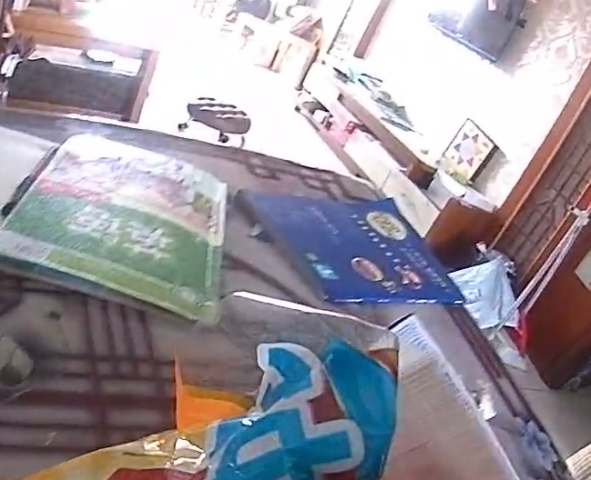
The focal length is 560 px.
Q: Give the depth of pixel <127, 402> relative to the camera.
A. 109 centimeters
B. 33 centimeters
C. 60 centimeters
D. 18 centimeters
A: B. 33 centimeters
Q: Give me the range from the camera to pixel <67, 73>.
A. 65 centimeters
B. 322 centimeters
C. 189 centimeters
D. 111 centimeters
A: C. 189 centimeters
Q: Straight-line distance, pixel <561, 243> to pixel <117, 60>?
A. 196 centimeters
B. 310 centimeters
C. 491 centimeters
D. 778 centimeters
A: A. 196 centimeters
Q: Which is the far one, pixel <117, 60> or pixel <250, 25>?
A. pixel <117, 60>
B. pixel <250, 25>
A: B. pixel <250, 25>
